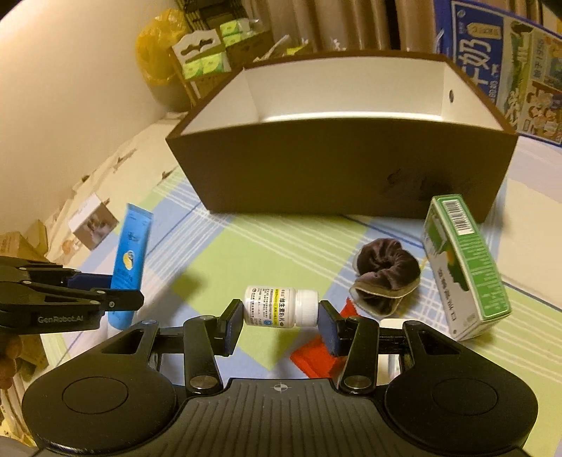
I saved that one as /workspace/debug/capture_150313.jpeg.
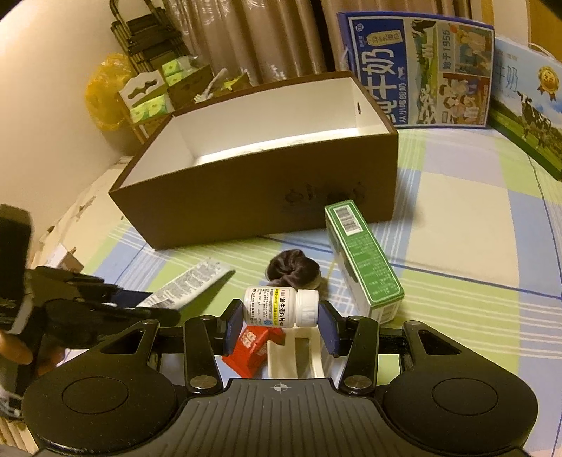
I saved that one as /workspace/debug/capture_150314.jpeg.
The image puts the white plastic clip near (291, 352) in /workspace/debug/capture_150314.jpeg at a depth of 20.4cm.
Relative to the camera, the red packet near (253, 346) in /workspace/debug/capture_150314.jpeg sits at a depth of 21.3cm.
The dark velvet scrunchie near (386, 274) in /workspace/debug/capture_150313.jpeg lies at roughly 19.2cm from the camera.
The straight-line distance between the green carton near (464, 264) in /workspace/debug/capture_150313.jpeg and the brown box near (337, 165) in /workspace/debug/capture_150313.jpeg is 13.7cm.
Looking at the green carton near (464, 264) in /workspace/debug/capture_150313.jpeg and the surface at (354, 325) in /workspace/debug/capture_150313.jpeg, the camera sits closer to the surface at (354, 325) in /workspace/debug/capture_150313.jpeg.
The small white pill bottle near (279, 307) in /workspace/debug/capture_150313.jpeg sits 13.9cm from the camera.
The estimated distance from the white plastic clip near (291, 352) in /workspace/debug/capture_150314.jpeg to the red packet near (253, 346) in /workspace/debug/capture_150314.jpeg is 3.3cm.
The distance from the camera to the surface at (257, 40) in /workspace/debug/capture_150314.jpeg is 128.2cm.
